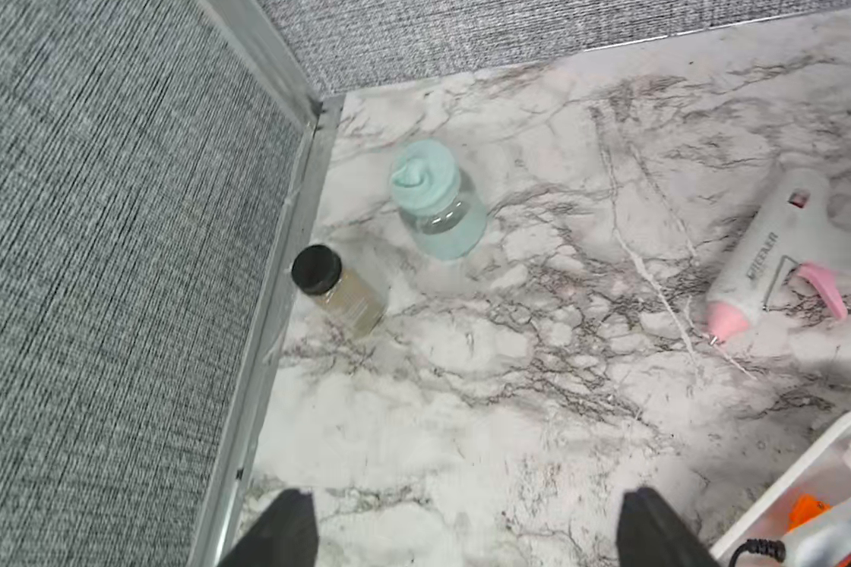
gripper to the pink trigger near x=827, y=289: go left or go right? Right
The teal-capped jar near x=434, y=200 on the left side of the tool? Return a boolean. True
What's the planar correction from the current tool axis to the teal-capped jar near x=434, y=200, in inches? Left 0.7 inches / down 3.9 inches
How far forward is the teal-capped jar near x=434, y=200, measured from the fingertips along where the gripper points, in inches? 13.8 inches
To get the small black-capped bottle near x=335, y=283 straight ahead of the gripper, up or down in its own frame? Down
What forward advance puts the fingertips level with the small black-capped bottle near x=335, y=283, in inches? 12.2 inches
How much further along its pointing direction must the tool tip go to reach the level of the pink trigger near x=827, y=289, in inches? 10.5 inches
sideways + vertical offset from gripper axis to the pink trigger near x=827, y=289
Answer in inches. Right 11.3 inches / down 5.2 inches
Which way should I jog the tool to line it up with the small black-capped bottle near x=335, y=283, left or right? Left
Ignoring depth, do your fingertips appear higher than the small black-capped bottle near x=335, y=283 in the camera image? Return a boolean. False
